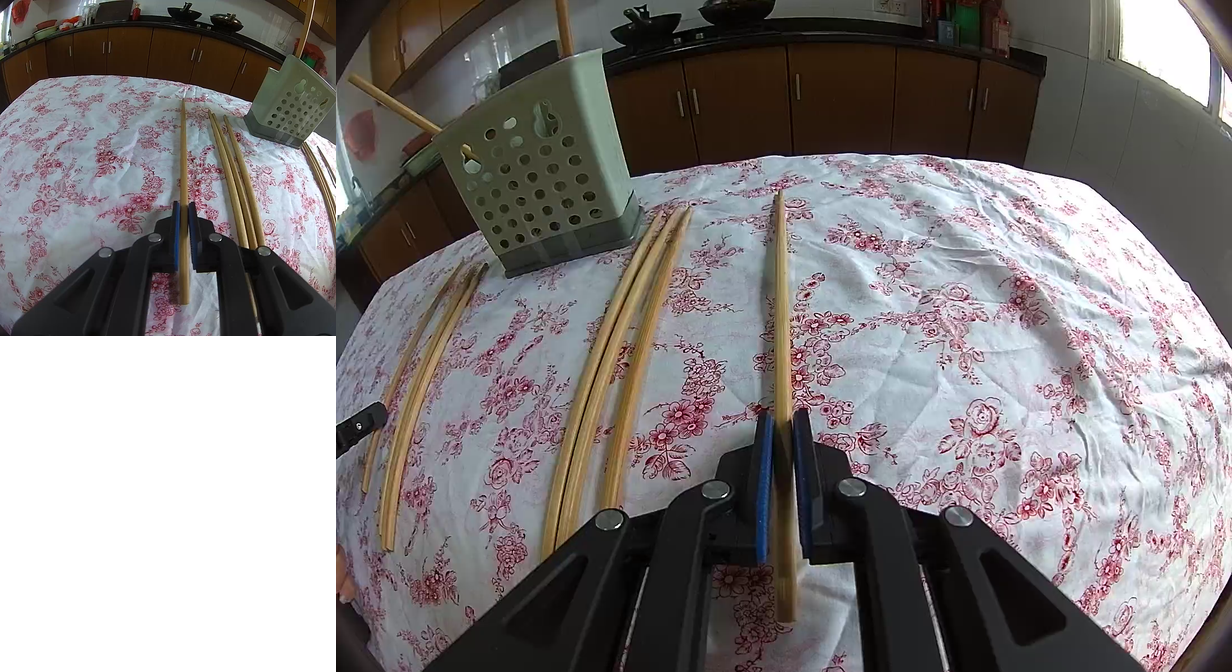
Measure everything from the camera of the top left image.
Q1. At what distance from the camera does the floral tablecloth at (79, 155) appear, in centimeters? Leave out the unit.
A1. 15.0

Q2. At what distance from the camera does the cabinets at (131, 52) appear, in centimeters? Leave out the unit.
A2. 102.9

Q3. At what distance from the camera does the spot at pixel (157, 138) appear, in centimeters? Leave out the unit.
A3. 18.1

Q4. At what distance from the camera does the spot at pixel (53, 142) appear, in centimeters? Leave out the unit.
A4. 15.4

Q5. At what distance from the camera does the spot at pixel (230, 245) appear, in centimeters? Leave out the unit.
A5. 6.7

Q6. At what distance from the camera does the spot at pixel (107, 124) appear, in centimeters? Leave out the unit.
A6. 18.6

